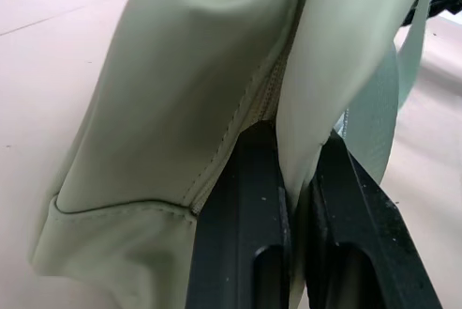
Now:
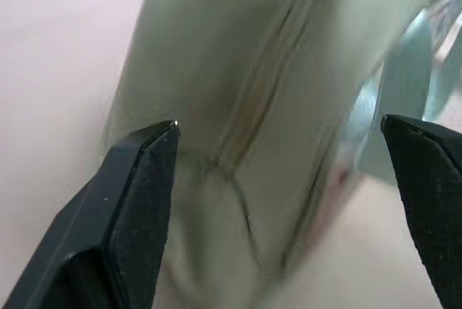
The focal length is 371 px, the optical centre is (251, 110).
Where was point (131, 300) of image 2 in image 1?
on the gripper
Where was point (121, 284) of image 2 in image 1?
on the gripper
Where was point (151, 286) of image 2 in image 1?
on the gripper
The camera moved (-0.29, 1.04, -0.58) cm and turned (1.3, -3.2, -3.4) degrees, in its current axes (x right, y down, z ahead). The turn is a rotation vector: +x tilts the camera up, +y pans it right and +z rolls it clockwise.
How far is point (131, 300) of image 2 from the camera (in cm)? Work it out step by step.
Match in image 1: it moves with the camera, so can't triangulate
Depth: about 6.5 cm
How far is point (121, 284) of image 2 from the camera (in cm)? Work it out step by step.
Match in image 1: it moves with the camera, so can't triangulate
Depth: about 6.1 cm
